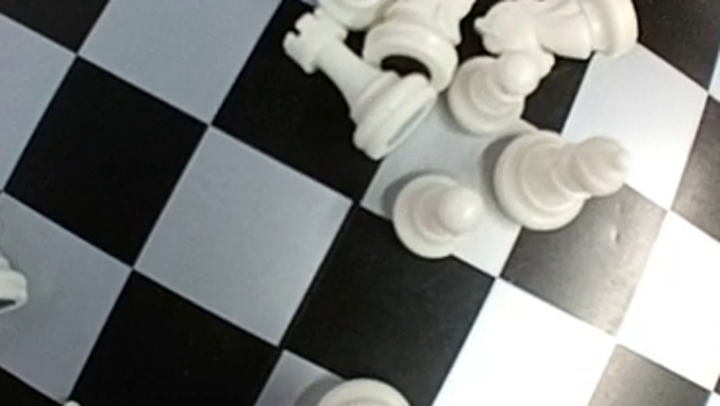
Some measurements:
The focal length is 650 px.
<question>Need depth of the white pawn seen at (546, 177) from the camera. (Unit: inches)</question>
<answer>4.7 in</answer>
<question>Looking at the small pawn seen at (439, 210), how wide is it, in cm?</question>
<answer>1.5 cm</answer>
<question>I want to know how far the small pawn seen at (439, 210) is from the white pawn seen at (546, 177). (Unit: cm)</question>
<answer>2.2 cm</answer>
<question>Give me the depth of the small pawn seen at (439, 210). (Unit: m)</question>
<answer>0.122 m</answer>
